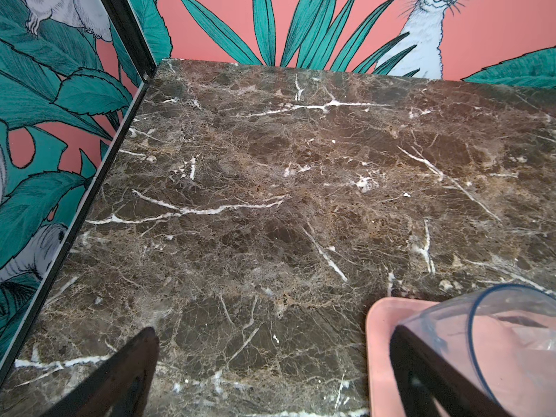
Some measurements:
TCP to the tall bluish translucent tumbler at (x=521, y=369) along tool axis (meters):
0.046
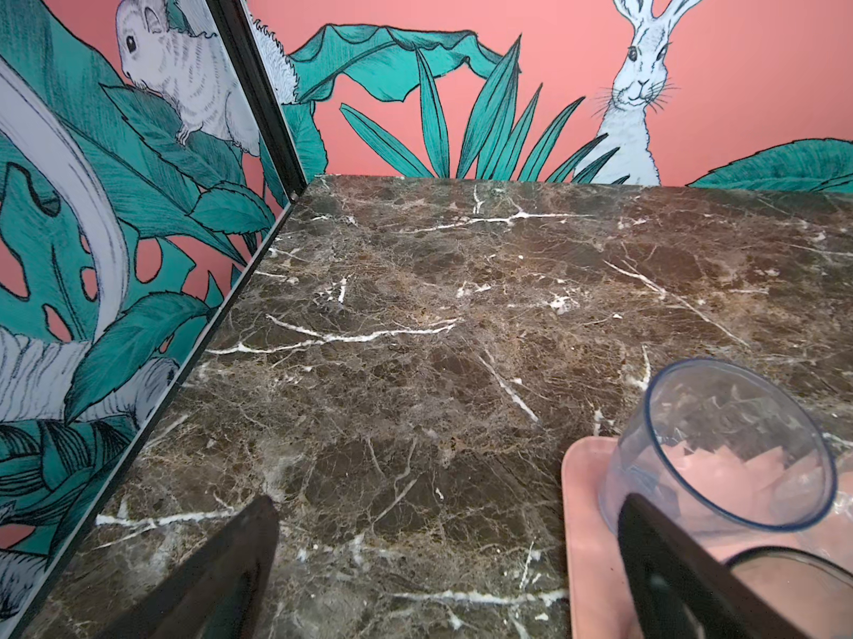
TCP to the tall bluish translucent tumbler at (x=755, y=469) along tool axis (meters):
0.081
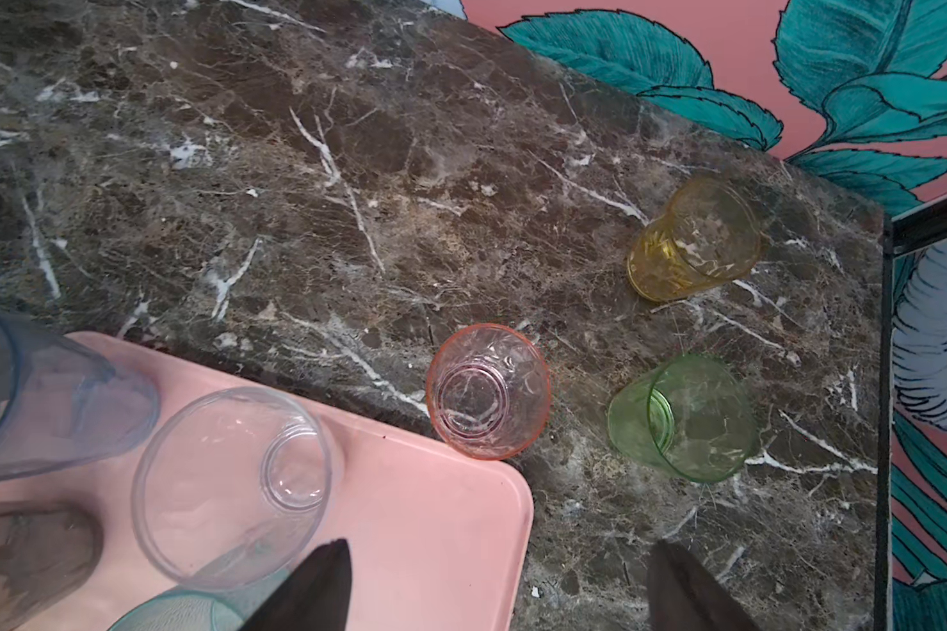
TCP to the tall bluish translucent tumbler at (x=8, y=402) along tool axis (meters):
0.093
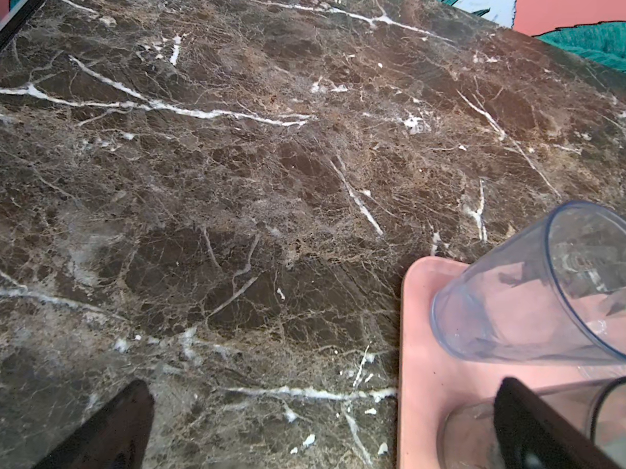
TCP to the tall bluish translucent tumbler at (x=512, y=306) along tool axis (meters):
0.092
